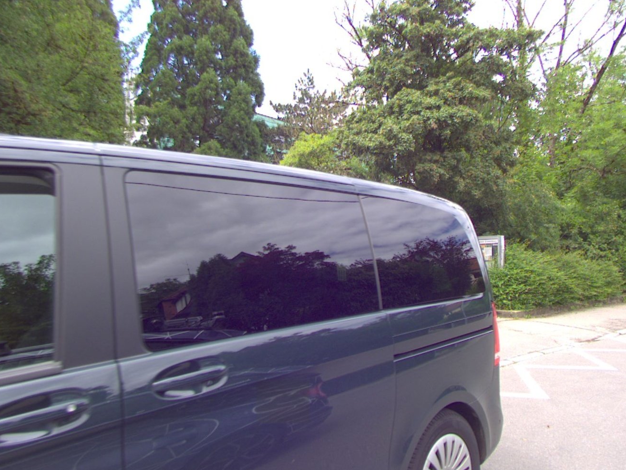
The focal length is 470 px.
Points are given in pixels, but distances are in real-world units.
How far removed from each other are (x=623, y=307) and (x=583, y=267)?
1411mm

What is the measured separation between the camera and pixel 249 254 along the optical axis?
1.73 metres

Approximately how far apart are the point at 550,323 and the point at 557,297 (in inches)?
98.6

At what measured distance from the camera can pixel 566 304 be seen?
40.8ft

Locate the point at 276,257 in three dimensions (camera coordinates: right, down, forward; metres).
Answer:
(-0.15, 0.09, 1.96)

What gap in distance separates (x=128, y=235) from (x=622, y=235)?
16.8 m

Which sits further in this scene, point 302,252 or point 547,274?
point 547,274

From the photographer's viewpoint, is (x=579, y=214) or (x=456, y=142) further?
(x=579, y=214)

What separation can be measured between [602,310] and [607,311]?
0.10 m

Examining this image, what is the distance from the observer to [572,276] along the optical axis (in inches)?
490

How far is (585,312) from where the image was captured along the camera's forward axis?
1156cm

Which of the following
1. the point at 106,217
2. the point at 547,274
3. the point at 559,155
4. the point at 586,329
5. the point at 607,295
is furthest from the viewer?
the point at 559,155

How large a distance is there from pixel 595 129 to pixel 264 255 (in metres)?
17.8

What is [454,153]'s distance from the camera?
38.1ft

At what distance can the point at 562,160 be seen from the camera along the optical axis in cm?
2029

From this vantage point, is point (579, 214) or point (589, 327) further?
point (579, 214)

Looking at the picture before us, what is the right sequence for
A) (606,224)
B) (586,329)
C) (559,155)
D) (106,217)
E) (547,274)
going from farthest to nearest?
(559,155) → (606,224) → (547,274) → (586,329) → (106,217)

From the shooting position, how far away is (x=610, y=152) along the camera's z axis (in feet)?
50.6

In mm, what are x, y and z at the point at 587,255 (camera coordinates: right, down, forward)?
(8566, 608, 14900)

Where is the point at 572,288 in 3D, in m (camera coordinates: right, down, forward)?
(6.80, 1.36, 12.48)

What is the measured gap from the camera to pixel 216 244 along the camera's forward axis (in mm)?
1660

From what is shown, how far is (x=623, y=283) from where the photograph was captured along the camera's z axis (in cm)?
1484

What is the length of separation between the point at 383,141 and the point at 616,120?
29.6ft
